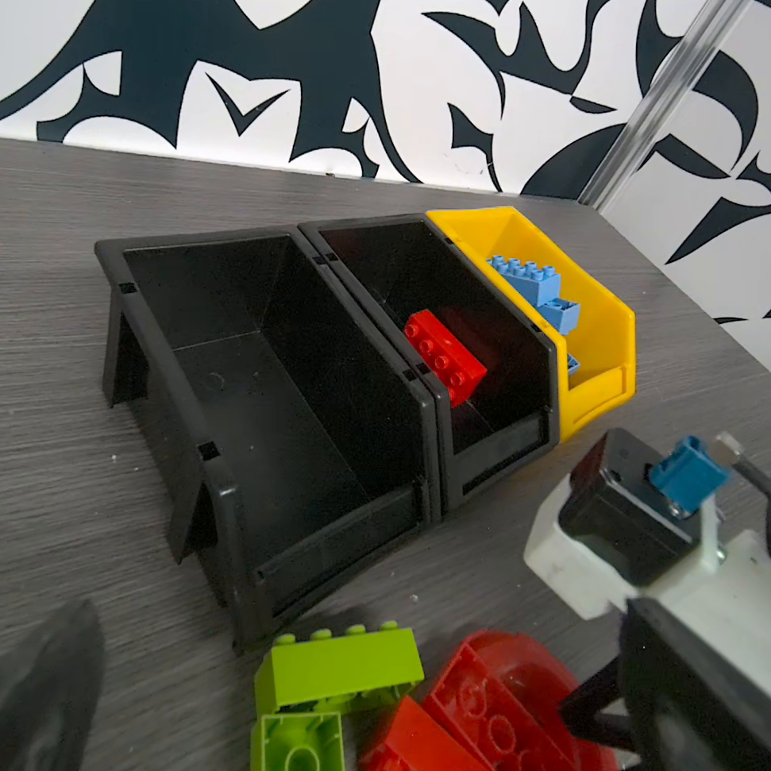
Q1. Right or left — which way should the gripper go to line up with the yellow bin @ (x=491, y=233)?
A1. right

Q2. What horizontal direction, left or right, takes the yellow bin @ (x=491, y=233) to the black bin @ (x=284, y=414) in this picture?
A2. left

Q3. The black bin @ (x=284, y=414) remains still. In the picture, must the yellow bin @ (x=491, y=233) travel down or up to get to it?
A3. down

